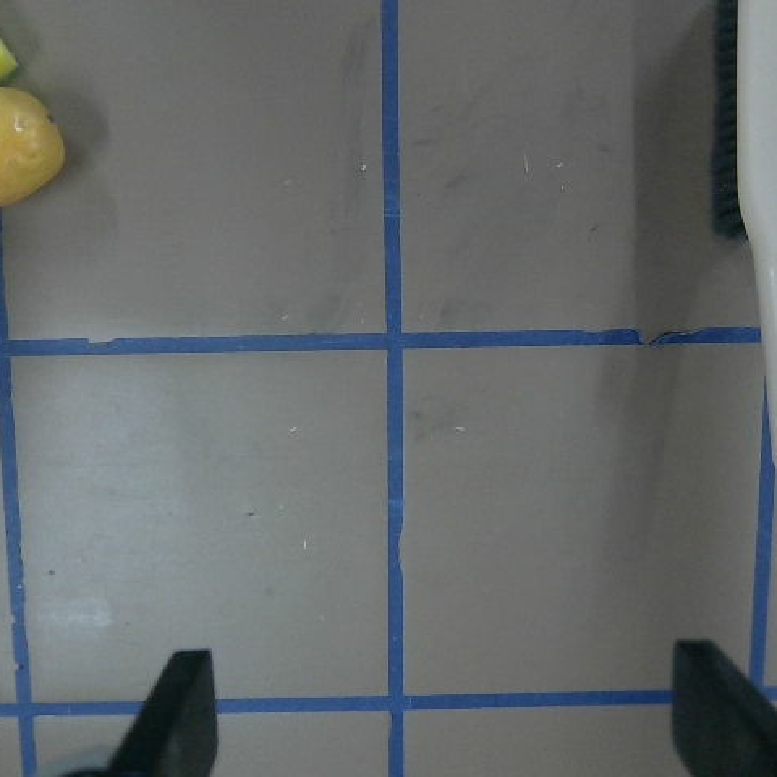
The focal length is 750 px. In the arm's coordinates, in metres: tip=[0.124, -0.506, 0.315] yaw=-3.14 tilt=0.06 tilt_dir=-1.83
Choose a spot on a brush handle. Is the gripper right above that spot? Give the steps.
Brush handle: pixel (776, 28)
Going straight down, the gripper lands at: (398, 460)
Error right in the picture: about 0.206 m
Error up in the picture: about 0.239 m
Picture right, in the arm's axes = (cos(yaw), sin(yaw)) = (cos(-3.14), sin(-3.14)) = (-1.000, -0.002)
Picture up, in the arm's axes = (-sin(yaw), cos(yaw)) = (0.002, -1.000)
Move = error right * picture right + error up * picture up = 0.206 * (-1.000, -0.002) + 0.239 * (0.002, -1.000) = (-0.206, -0.239) m
Target = tip + move = (0.124, -0.506) + (-0.206, -0.239) = (-0.082, -0.745) m
Distance to move = sqrt((-0.206)^2 + (-0.239)^2) = 0.316 m
Lined up (within 0.02 m)? 0.316 >= 0.02, so no
